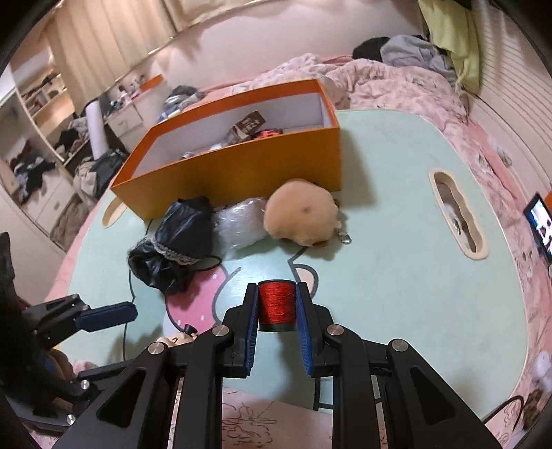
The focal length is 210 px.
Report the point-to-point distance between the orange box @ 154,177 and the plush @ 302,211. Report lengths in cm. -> 13.8cm
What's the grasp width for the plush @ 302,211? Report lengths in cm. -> 5.7cm
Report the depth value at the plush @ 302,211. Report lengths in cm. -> 14.5cm
